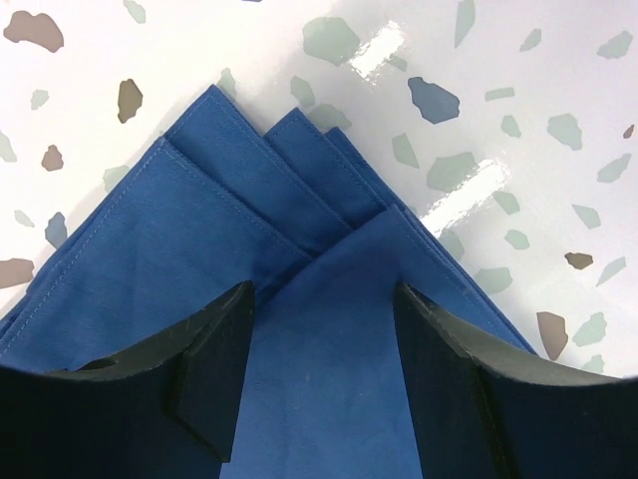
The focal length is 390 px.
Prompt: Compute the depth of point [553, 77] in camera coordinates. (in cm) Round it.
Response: 14 centimeters

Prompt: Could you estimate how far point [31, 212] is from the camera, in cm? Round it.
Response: 15 centimeters

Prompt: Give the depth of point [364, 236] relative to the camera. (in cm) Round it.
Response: 15 centimeters

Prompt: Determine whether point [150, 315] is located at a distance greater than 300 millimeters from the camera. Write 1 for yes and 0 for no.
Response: 0

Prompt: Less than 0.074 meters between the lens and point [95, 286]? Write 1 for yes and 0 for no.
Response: 0

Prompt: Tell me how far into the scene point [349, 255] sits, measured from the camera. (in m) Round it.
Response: 0.15 meters

